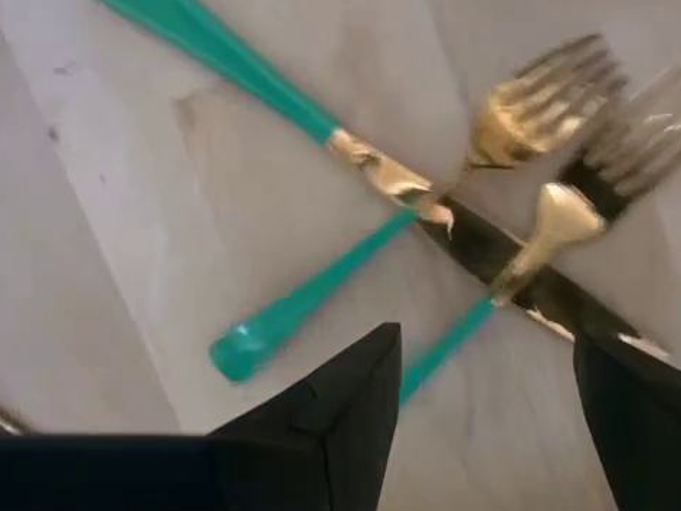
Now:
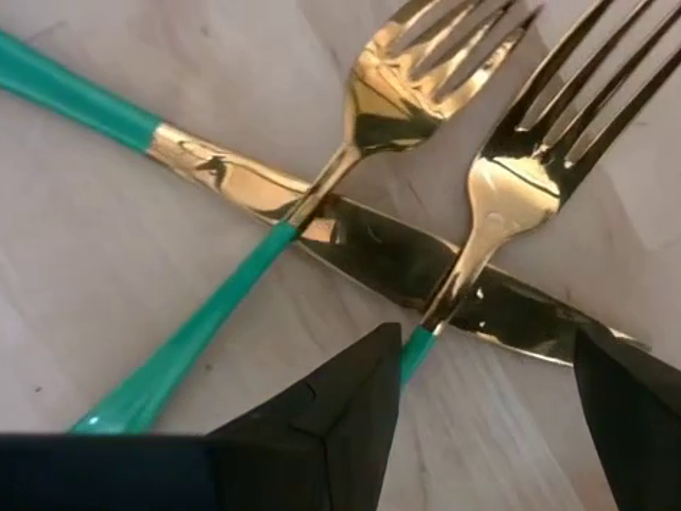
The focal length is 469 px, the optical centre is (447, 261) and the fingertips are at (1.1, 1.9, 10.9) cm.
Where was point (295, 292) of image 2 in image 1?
[407, 259]
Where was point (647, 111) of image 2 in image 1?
out of view
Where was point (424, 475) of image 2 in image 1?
[471, 417]
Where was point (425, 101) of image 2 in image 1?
[528, 137]
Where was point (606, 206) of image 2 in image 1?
[647, 234]
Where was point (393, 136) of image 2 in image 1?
[499, 159]
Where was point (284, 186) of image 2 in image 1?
[415, 181]
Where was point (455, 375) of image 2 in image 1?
[508, 342]
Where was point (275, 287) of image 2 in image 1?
[394, 253]
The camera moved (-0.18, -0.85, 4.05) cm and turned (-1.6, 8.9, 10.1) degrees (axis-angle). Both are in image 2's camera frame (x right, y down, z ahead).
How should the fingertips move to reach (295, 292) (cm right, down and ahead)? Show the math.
In image 1: (407, 259)
Lens distortion: small
Without the rotation = (407, 259) rotated by (1.6, -8.9, -10.1) degrees = (331, 259)
Parallax in x = 331 − 295 = 36 px
Pixels from centre = 331 − 447 = -116 px
Depth = (focal length × move right − pixels from centre × move ahead) / parallax = (469 × (-0.18) − (-116) × 4.05) / 36 = (-84.42 − (-469.8)) / 36 = 385.38 / 36 = 10.7 cm
Right of the camera = (x − centre x) × depth / focal length = (295 − 447) × 10.7 / 469 = -3.5 cm
Down from the camera = (y − centre y) × depth / focal length = (292 − 261) × 10.7 / 469 = 0.7 cm
Offset = (right, down, depth) − fingertips = (-3.5, 0.7, 10.7) − (1.1, 1.9, 10.9) = (-4.6, -1.2, -0.2) cm
If I closed now, would that point be between the fingertips? maybe
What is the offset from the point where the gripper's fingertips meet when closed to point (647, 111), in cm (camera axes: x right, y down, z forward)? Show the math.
In image 1: out of view, so can't triangulate
Depth ≈ 11.6 cm
Right of the camera = (x − centre x) × depth / focal length = (647 − 447) × 11.6 / 469 = 4.9 cm
Down from the camera = (y − centre y) × depth / focal length = (111 − 261) × 11.6 / 469 = -3.7 cm
Offset = (right, down, depth) − fingertips = (4.9, -3.7, 11.6) − (1.1, 1.9, 10.9) = (3.8, -5.6, 0.7) cm
If I closed now, would that point be between the fingertips? no
